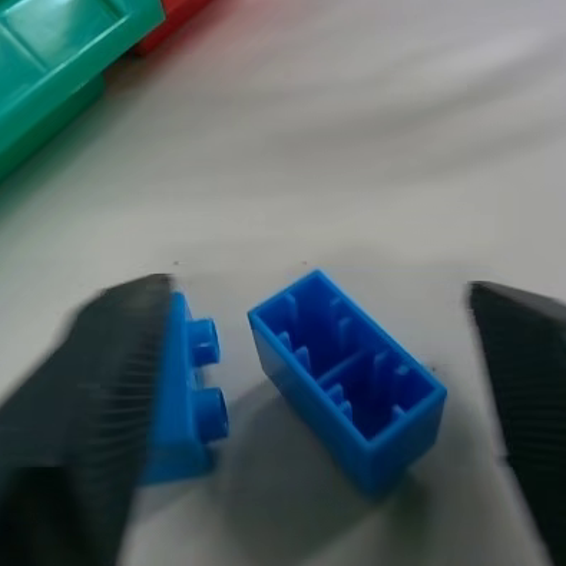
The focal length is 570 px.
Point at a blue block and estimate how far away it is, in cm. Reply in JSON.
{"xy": [371, 403], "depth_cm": 10.2}
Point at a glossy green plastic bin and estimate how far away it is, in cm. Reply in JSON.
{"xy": [27, 3], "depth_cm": 16.3}
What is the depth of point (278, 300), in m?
0.10
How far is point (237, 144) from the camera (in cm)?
17.5
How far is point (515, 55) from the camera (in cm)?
18.4
